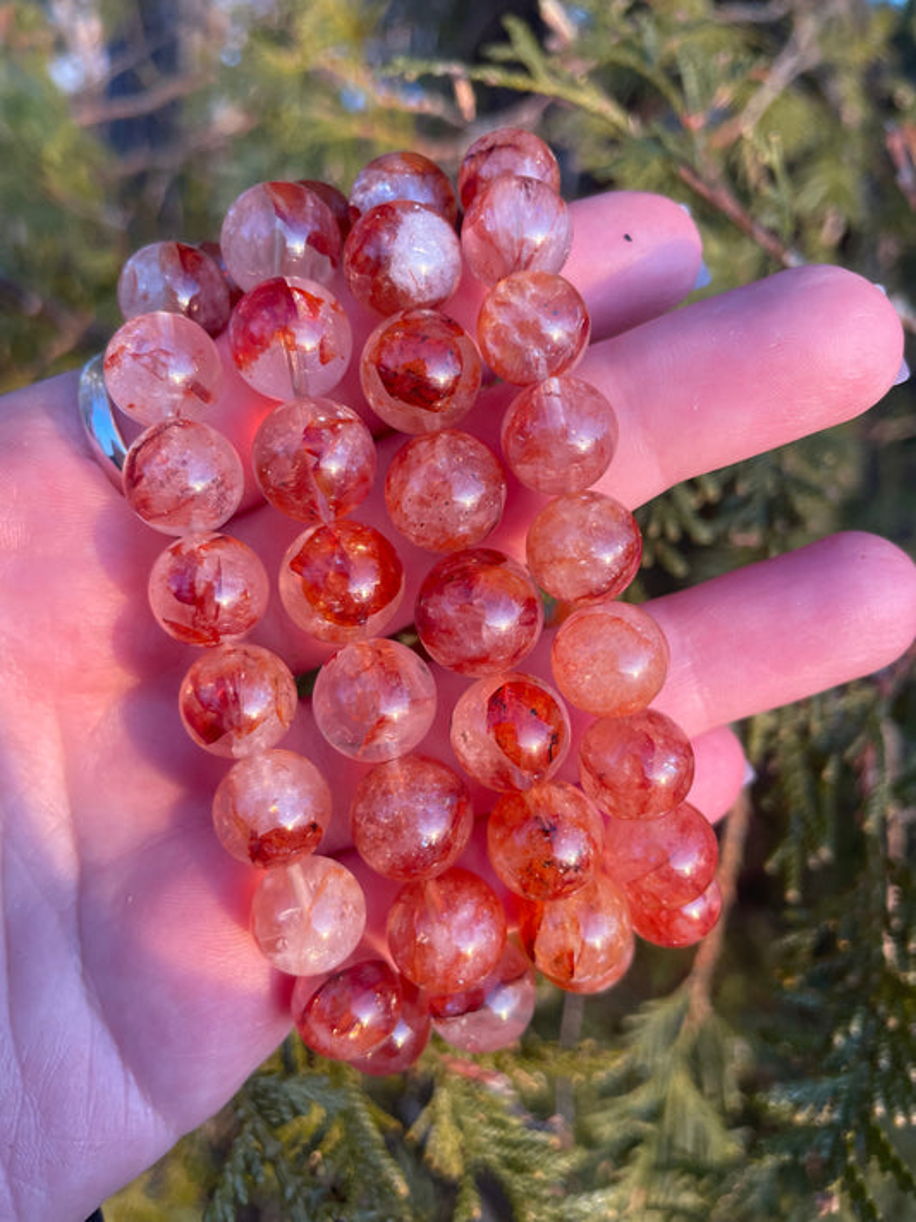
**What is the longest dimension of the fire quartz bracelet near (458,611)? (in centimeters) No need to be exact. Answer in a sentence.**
I'd say 9 cm.

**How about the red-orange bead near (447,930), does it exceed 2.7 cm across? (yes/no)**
No.

